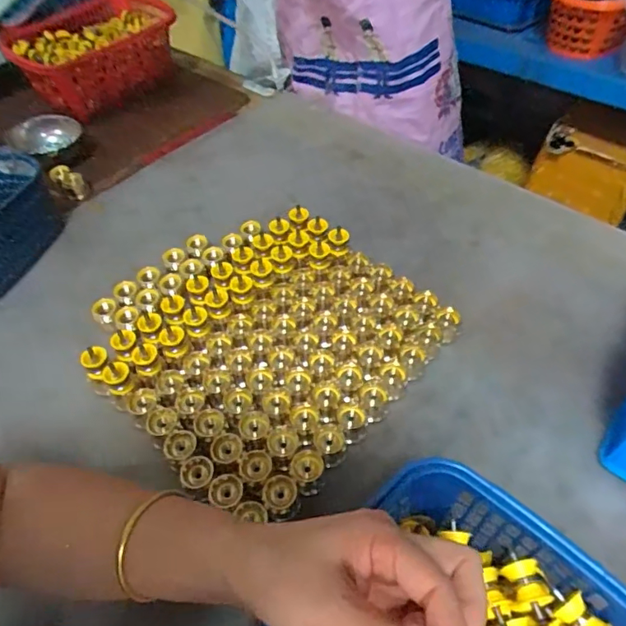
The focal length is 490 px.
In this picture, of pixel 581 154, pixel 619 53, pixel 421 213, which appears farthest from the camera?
pixel 581 154

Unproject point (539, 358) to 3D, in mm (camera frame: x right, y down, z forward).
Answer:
(244, 49, 529)

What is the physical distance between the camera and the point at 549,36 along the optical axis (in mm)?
1031

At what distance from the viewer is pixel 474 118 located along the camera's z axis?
4.466 feet

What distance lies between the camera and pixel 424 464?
34.5 centimetres

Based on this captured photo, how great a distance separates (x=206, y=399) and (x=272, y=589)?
0.272 m

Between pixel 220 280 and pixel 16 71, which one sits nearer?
pixel 220 280

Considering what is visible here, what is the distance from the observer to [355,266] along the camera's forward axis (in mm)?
580

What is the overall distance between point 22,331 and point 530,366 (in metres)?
0.580

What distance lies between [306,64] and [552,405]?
0.712m

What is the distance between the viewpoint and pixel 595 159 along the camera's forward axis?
1.141 metres

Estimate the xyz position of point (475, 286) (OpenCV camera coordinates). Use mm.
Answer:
(199, -32, 600)

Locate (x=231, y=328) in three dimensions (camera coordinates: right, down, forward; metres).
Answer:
(-0.088, 0.017, 0.528)

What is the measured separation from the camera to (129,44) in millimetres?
784

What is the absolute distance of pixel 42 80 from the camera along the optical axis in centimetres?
76.4

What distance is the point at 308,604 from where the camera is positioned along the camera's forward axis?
21.7cm

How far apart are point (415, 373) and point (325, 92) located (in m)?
0.584

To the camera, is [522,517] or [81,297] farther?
[81,297]

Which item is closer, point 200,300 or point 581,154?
point 200,300

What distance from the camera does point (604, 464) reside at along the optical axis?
0.443 meters

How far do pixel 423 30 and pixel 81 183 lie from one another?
0.567 m

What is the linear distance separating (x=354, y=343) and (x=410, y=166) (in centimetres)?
33.3

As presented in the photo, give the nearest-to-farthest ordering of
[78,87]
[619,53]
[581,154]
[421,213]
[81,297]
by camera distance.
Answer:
[81,297]
[421,213]
[78,87]
[619,53]
[581,154]
